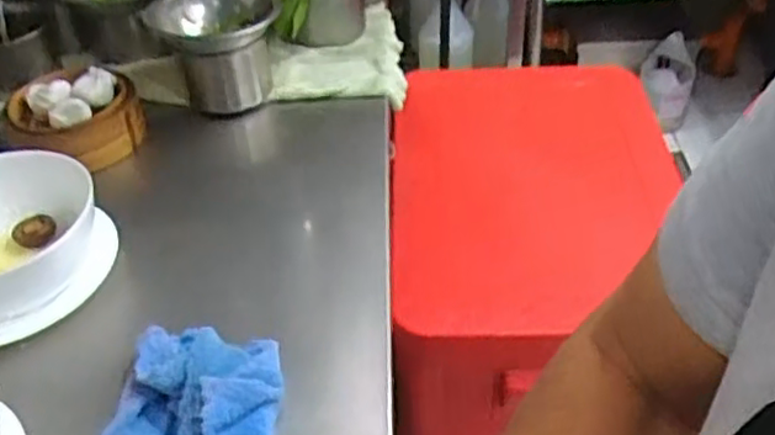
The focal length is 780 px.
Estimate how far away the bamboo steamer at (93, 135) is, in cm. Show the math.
Opposite edges: (3, 121), (146, 122)
Physical span ≈ 16.6 cm
Apparent span = sqrt((146 - 3)^2 + (122 - 121)^2) = 143 px
Distance = focal length * physical span / apparent span = 780 * 16.6 / 143 = 90.5 cm
